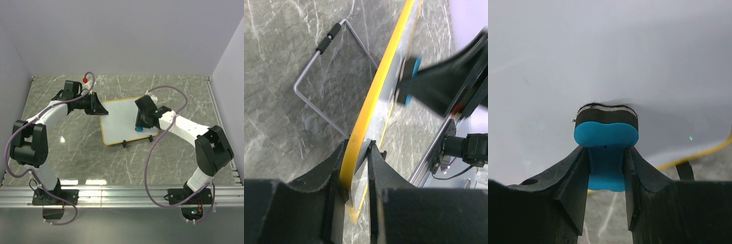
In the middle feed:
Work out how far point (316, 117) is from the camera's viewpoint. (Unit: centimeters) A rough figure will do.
28
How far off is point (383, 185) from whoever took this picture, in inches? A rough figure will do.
3
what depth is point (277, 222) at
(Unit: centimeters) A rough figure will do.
4
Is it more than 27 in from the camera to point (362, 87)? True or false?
False
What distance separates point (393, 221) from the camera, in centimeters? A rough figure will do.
3
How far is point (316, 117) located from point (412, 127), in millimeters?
280
